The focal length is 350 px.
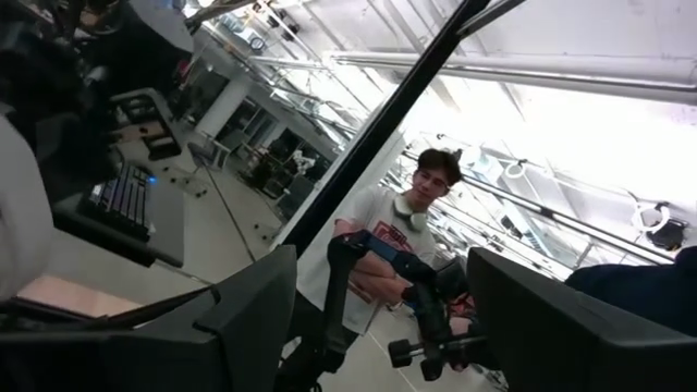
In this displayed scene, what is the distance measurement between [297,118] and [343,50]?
1173 mm

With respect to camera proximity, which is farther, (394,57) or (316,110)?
(316,110)

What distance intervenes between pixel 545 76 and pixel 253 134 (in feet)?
12.630

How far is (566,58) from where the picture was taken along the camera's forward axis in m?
2.656

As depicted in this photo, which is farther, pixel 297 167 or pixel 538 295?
pixel 297 167

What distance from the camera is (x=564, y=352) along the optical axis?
6.5 centimetres

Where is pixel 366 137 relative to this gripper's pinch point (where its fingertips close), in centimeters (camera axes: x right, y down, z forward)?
(1.6, -12.9, 52.5)

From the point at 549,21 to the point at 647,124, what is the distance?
1217mm

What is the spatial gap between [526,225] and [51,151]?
5.276 meters

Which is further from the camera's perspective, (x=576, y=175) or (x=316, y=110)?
(x=316, y=110)

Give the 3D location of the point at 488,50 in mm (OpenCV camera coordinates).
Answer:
(1264, -1376, 3242)

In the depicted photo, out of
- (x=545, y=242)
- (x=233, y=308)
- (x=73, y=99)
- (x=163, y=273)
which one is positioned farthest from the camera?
(x=545, y=242)

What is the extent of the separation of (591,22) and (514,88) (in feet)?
4.018

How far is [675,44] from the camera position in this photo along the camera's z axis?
82.72 inches

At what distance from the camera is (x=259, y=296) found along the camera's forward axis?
0.245 ft

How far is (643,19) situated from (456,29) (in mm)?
2297

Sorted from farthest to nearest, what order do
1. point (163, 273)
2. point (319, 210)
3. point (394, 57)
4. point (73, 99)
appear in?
point (394, 57) → point (163, 273) → point (319, 210) → point (73, 99)

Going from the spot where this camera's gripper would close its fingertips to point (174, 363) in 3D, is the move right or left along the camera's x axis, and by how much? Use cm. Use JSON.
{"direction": "left", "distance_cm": 3.3}

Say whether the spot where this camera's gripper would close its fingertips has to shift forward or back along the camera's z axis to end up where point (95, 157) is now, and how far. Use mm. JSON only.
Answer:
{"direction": "forward", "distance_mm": 159}

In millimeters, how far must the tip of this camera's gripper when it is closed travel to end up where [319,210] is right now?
535

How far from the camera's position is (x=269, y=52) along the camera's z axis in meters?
5.077

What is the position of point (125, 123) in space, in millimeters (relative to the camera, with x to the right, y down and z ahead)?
(-176, -59, 272)

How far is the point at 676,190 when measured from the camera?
10.396ft

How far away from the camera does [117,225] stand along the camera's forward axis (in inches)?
30.78

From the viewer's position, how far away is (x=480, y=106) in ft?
13.653

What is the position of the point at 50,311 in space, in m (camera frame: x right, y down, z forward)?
(-0.467, 0.175, 0.541)

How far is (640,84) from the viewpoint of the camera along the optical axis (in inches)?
82.11
